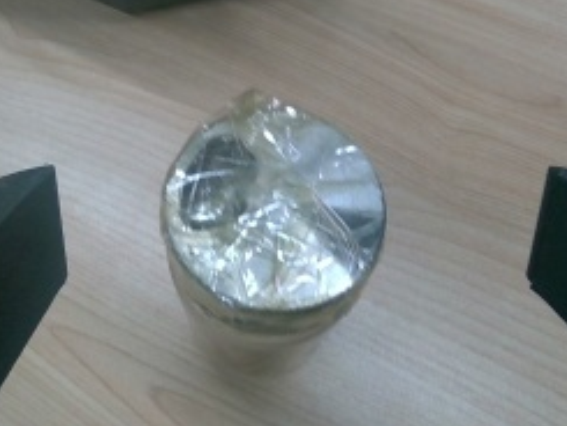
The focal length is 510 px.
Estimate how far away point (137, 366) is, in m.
0.187
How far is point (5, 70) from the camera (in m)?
0.254
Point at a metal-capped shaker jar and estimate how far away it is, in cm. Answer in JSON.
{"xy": [274, 202], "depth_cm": 11.1}
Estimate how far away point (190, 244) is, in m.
0.107
